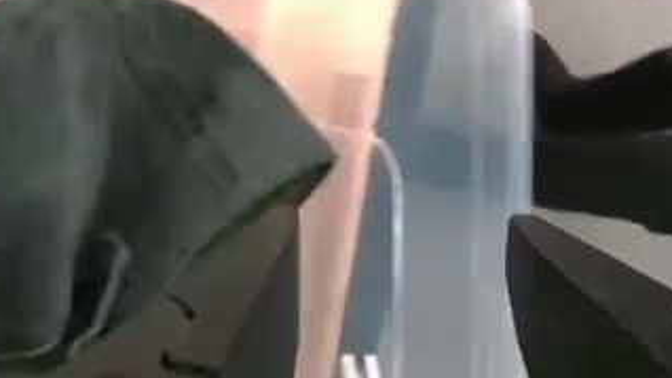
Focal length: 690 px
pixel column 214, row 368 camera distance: 2.5in
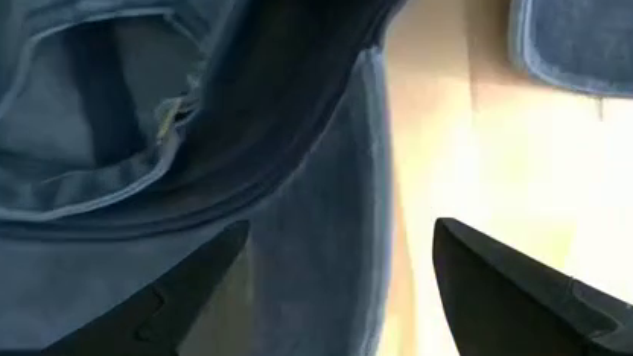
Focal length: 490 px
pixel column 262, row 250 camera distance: 6.4in
